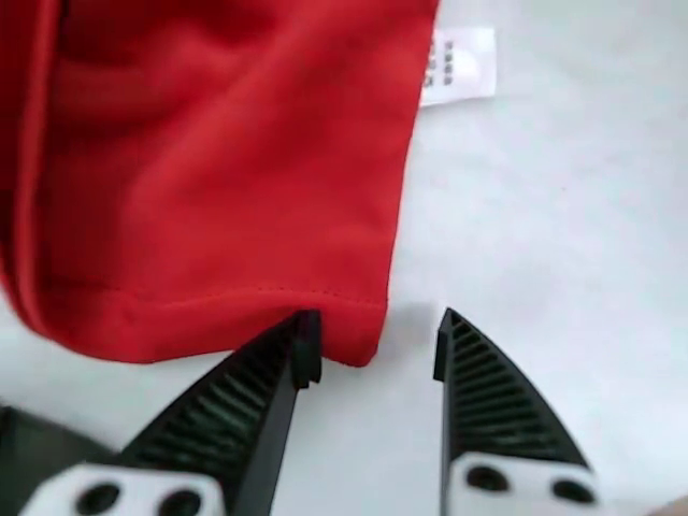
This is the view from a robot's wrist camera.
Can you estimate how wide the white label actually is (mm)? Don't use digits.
fifteen millimetres

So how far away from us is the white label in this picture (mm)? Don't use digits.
one hundred seven millimetres

